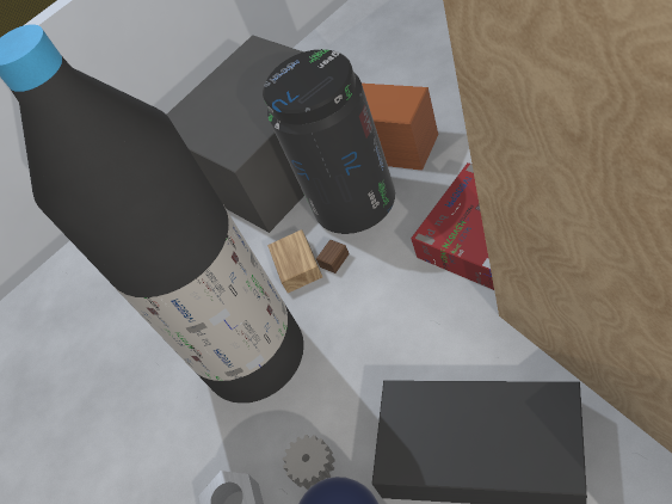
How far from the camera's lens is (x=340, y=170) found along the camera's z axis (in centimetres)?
54.8

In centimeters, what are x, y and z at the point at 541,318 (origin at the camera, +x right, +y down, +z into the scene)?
(13.8, 4.5, 46.3)

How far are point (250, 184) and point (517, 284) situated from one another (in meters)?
0.254

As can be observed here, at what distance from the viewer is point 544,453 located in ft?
1.393

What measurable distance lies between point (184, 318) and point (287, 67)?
217mm

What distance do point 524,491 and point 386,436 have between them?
0.095 m

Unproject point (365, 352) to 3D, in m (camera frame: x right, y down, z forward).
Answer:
(0.023, 0.079, 0.540)

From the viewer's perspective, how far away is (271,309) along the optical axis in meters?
0.499

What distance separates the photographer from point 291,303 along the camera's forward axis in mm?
589

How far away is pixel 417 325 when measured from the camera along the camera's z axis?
542mm

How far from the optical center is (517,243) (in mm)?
417

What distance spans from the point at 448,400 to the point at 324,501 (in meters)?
0.107

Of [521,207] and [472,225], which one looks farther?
[472,225]

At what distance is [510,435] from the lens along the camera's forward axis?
0.437m

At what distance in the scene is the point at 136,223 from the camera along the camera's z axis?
377mm

